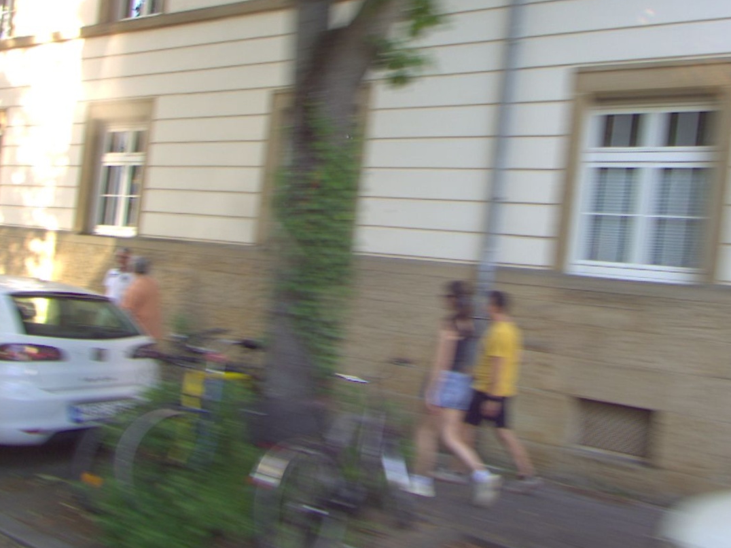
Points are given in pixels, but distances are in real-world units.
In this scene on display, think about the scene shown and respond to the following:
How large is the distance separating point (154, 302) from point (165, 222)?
1.44 m

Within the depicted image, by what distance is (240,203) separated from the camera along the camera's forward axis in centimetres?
898

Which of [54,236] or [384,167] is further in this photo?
[54,236]

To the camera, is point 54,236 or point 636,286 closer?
point 636,286

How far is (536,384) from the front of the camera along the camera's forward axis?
6470mm

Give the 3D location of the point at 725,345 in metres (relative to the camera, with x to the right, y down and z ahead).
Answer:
(3.11, 0.59, 5.56)

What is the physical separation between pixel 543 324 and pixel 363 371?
2170 mm

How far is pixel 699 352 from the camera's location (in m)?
5.66

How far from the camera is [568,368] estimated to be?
627cm

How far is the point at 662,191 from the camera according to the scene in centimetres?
634

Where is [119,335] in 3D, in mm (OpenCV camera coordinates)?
(-2077, 512, 5862)

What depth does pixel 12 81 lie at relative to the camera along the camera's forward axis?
40.1ft

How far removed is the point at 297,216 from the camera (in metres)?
4.53

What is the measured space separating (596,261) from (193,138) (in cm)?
577

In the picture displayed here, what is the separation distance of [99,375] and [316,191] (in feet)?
8.52

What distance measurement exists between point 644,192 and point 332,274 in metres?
3.52

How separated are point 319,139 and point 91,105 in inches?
302

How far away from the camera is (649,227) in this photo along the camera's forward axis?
247 inches

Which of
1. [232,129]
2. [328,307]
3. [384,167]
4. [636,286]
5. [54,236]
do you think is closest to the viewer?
[328,307]

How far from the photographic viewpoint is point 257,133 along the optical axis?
8.89m

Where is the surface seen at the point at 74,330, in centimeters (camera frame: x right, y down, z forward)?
(-232, 44, 556)

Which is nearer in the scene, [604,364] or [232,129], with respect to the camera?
[604,364]

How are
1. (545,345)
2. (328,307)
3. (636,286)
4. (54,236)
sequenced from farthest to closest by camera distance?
(54,236), (545,345), (636,286), (328,307)
